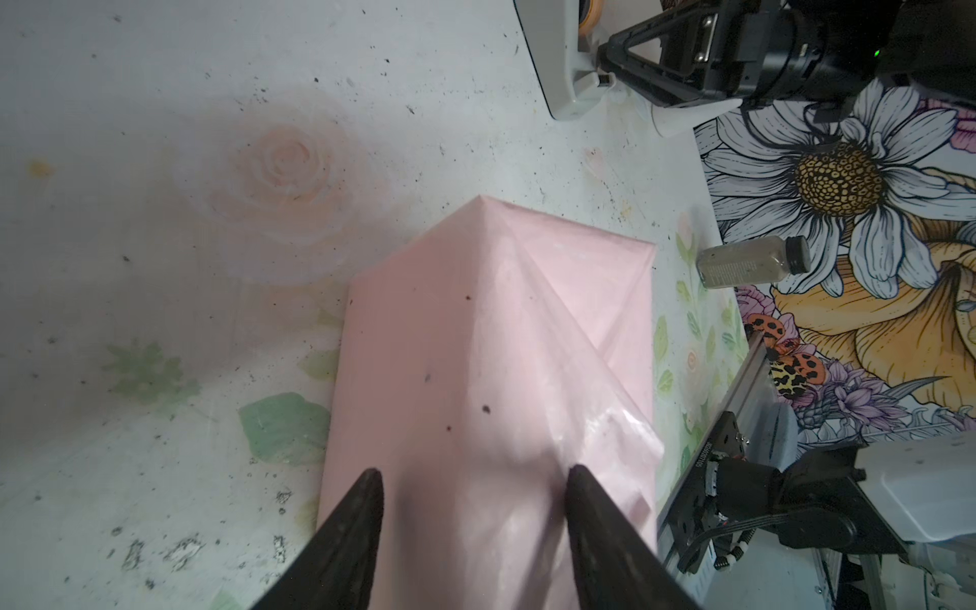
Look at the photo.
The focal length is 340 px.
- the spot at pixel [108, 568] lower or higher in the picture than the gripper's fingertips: lower
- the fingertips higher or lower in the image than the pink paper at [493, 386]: lower
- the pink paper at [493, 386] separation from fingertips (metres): 0.03
